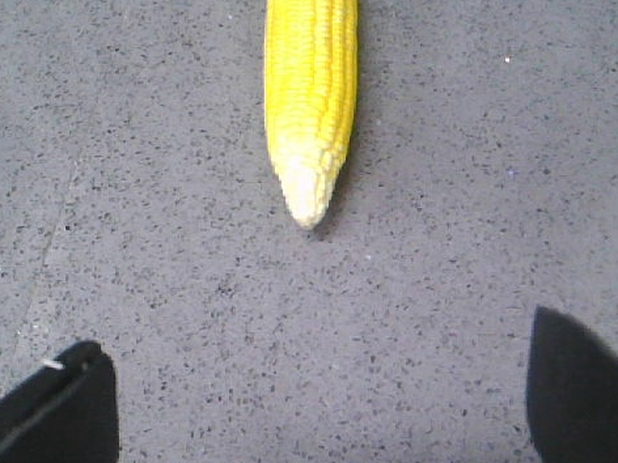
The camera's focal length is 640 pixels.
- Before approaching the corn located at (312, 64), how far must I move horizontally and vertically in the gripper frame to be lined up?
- left 0.006m, up 0.026m
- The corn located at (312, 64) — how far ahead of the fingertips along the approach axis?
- 0.213m
